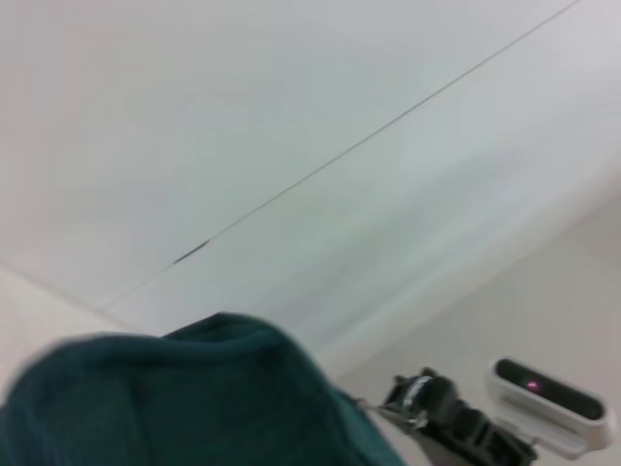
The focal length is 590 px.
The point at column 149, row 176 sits 51.3 centimeters from the camera.
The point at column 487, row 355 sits 161.4 centimeters from the camera.
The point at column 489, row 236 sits 125.8 centimeters from the camera.
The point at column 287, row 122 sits 55.6 centimeters from the camera.
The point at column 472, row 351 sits 161.9 centimeters from the camera.
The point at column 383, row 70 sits 57.0 centimeters from the camera.
